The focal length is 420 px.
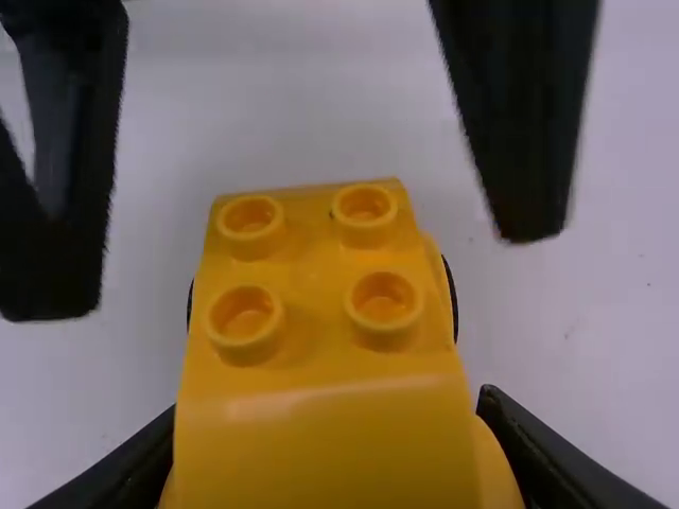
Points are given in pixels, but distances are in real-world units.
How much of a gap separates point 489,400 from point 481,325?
0.04 m

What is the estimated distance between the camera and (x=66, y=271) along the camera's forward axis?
2.43 inches

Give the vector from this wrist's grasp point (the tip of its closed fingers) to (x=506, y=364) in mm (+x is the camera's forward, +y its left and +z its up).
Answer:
(17, -44, 7)

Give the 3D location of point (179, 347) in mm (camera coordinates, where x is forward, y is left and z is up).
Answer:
(117, 46, -25)

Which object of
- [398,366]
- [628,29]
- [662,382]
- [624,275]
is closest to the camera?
[398,366]

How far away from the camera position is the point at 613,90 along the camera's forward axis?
8.05 inches

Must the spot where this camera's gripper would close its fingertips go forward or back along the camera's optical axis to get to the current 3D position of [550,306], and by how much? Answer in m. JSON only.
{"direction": "forward", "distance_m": 0.028}

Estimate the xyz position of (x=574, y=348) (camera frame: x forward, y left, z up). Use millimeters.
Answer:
(114, -65, -25)

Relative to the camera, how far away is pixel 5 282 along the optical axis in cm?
5.5

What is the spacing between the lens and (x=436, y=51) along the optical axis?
0.779 feet

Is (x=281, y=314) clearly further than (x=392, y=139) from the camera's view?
No

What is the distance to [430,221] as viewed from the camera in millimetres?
148

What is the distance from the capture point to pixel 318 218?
0.08m

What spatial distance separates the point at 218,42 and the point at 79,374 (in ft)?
0.70

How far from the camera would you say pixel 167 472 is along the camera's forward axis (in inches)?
2.46

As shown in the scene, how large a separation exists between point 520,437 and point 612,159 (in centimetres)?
14.8

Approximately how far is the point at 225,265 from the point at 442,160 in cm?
12.6

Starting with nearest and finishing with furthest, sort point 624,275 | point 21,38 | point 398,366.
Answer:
point 398,366, point 21,38, point 624,275

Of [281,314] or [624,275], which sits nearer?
[281,314]

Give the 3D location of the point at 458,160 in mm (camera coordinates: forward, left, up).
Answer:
(170, -48, 40)

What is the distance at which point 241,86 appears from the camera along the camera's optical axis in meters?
0.21

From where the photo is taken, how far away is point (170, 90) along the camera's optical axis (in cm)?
21.4

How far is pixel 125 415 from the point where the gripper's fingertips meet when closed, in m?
0.06

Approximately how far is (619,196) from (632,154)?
0.03 metres

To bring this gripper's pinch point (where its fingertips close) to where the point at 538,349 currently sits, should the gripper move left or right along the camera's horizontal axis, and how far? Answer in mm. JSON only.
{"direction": "right", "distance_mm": 54}

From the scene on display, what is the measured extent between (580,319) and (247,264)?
0.331 ft

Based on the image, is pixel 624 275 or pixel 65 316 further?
pixel 624 275
